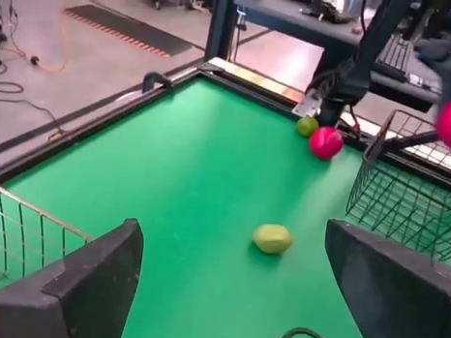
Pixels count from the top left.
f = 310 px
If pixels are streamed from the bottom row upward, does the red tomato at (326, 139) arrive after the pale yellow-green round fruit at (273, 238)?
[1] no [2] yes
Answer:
[2] yes
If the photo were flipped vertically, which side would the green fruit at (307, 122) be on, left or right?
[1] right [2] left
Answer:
[1] right
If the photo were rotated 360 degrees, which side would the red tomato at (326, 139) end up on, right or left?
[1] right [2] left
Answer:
[1] right
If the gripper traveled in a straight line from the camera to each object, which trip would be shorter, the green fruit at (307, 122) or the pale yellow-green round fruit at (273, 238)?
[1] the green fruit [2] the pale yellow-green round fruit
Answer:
[2] the pale yellow-green round fruit
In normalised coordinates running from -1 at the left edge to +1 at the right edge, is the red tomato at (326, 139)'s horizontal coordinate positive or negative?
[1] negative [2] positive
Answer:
[2] positive
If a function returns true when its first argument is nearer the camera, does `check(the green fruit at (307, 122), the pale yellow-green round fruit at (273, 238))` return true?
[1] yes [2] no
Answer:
[2] no
